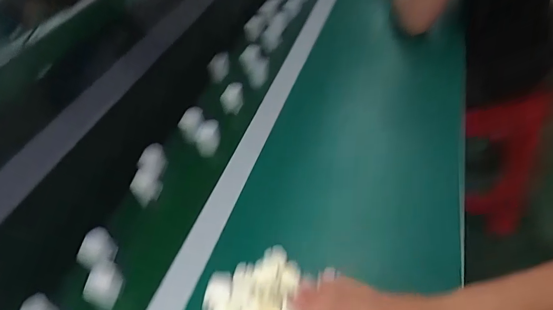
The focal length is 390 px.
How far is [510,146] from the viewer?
1181mm

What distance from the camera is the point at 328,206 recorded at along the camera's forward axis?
1.09m

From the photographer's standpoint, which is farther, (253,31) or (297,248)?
(297,248)

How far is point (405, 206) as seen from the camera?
1.15 m

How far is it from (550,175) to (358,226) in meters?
0.68

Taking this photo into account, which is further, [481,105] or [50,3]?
[50,3]

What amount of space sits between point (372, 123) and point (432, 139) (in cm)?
20.9

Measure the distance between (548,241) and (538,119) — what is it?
443mm

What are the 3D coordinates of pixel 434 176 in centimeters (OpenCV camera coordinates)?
(46.2, 6.4, 113.3)

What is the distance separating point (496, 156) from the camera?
1.17 metres

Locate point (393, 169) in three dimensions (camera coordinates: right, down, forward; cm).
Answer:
(33.0, 4.1, 109.3)

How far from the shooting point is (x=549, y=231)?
51.70 inches

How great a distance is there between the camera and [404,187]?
44.35 inches

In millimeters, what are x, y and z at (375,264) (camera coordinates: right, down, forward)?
(302, 336, 1185)

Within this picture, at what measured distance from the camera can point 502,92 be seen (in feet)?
3.28

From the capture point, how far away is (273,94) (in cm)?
92.2

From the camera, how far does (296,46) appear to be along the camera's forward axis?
89.0 cm

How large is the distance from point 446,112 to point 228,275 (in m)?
0.81

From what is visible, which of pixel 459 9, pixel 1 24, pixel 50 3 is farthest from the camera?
pixel 50 3

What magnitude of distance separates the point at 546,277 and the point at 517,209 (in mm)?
1041

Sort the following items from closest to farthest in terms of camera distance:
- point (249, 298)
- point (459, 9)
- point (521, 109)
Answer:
point (249, 298), point (459, 9), point (521, 109)

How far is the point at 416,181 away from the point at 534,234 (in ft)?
1.75
